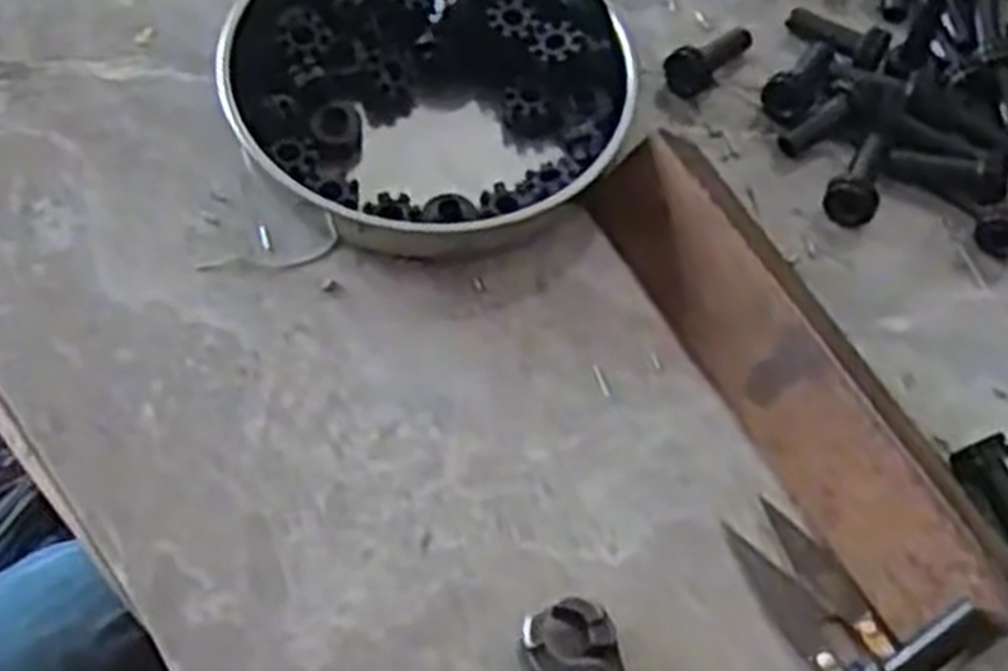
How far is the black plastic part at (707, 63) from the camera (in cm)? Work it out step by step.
Endpoints: (666, 87), (748, 29)
Actual span: about 3.7 cm
Span in pixels = sqrt((748 - 666)^2 + (87 - 29)^2) = 100 px
Focal length: about 1210 px
Depth = focal length * actual span / span in pixels = 1210 * 3.7 / 100 = 44.8 cm
